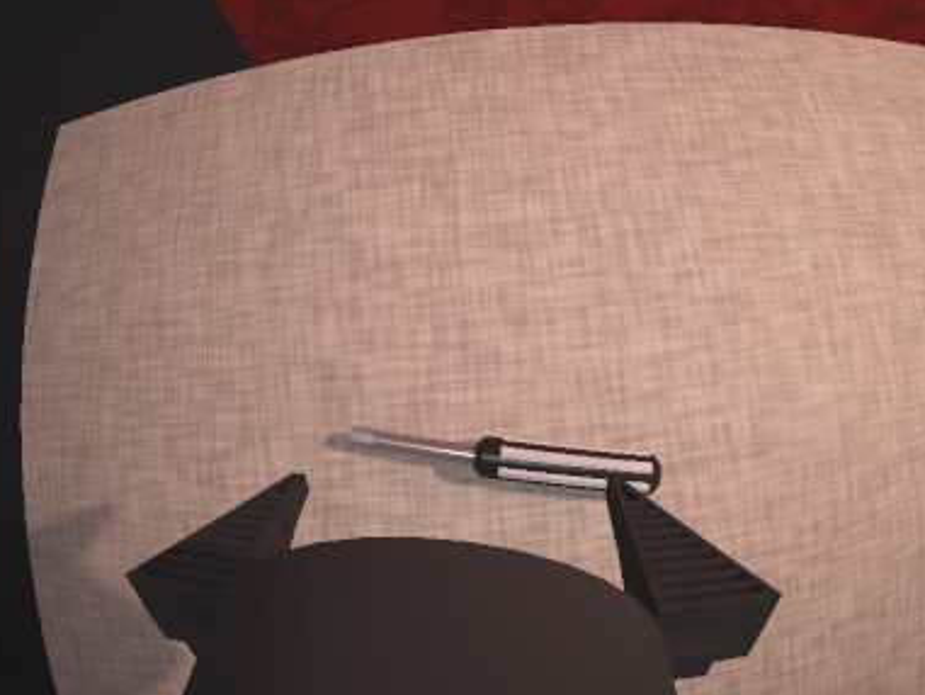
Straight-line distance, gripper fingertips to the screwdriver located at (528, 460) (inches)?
3.4 in in a straight line.
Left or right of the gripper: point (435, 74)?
My answer: left.
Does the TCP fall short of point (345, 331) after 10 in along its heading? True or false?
False.
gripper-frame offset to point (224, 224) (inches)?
You'd move 5.0 in to the left, 1.1 in up and 5.9 in forward.
